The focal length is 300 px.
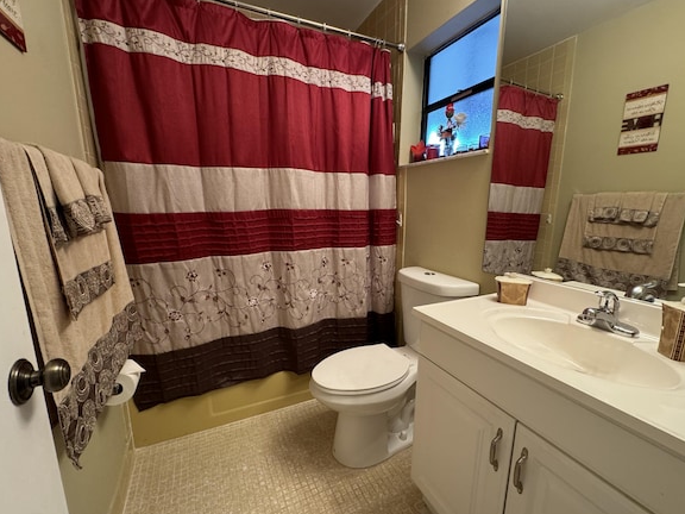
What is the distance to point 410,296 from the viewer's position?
164 cm

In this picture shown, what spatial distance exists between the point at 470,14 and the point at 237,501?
89.8 inches

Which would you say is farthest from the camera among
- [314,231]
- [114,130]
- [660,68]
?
[314,231]

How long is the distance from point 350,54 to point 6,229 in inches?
64.8

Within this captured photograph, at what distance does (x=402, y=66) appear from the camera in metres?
1.73

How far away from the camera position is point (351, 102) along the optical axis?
168cm

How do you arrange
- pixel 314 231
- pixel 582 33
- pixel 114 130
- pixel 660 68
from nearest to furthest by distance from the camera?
1. pixel 660 68
2. pixel 582 33
3. pixel 114 130
4. pixel 314 231

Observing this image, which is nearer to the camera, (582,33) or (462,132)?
(582,33)

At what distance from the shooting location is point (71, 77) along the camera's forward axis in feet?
3.96

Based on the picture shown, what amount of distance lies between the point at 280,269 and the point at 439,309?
913mm

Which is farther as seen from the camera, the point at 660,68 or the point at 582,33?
the point at 582,33

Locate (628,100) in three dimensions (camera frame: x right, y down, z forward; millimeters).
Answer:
(868, -473, 903)

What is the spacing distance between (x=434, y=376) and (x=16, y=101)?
1409mm

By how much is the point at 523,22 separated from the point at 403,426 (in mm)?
1852

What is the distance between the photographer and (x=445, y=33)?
150 cm

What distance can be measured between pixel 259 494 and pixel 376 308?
110 centimetres

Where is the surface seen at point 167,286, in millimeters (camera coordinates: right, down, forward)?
(-804, 137, 1435)

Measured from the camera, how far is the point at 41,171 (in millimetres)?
730

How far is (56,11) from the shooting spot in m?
1.13

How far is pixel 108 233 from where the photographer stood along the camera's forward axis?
106 centimetres

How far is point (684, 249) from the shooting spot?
824mm

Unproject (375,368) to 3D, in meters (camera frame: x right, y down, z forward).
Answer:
(0.15, 0.52, 1.39)

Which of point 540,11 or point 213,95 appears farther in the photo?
point 213,95
